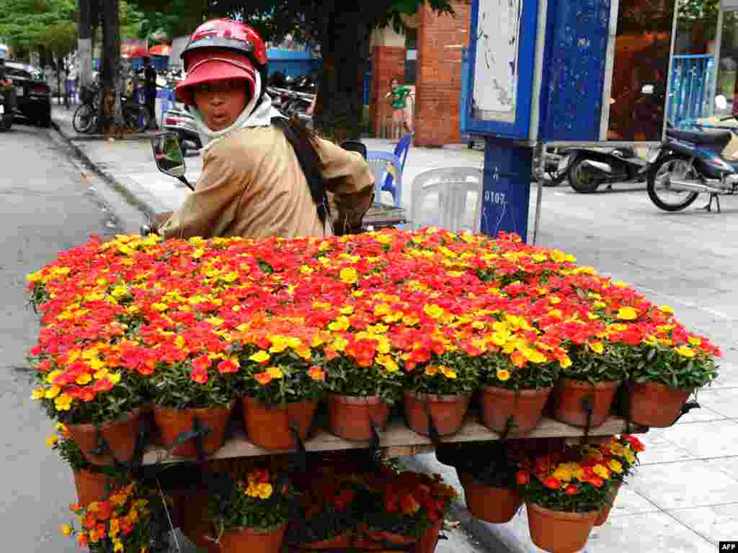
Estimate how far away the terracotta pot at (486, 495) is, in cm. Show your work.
Edge pixels: (459, 481), (522, 503)
Physical size ≈ 21.9 cm
Size in pixels = √((522 − 459)² + (503 − 481)²) = 67 px
Focal length ≈ 900 px
Depth = focal length × physical size / size in pixels = 900 × 21.9 / 67 = 294.2 cm
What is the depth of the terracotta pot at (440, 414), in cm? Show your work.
Edge pixels: (404, 412), (467, 412)
Physical size ≈ 17.5 cm
Size in pixels = 467 − 404 = 63 px
Depth = focal length × physical size / size in pixels = 900 × 17.5 / 63 = 250.0 cm
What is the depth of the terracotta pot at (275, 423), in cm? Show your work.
Edge pixels: (241, 412), (315, 412)
Physical size ≈ 19.7 cm
Size in pixels = 315 − 241 = 74 px
Depth = focal length × physical size / size in pixels = 900 × 19.7 / 74 = 239.6 cm
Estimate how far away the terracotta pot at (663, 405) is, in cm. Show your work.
Edge pixels: (628, 395), (690, 395)
Physical size ≈ 18.0 cm
Size in pixels = 690 − 628 = 62 px
Depth = focal length × physical size / size in pixels = 900 × 18.0 / 62 = 261.3 cm
